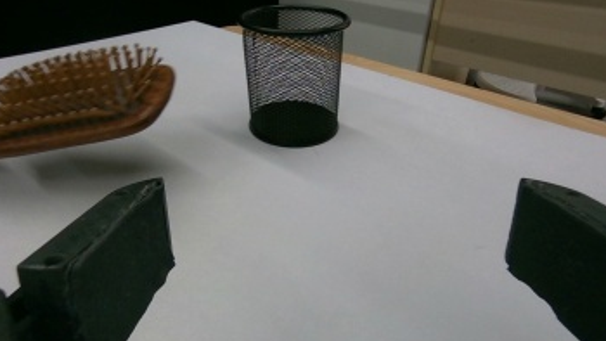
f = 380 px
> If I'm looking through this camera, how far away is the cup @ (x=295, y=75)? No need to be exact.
28 cm
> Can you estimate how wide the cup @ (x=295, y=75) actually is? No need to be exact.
8 cm
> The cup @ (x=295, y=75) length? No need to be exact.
12 cm
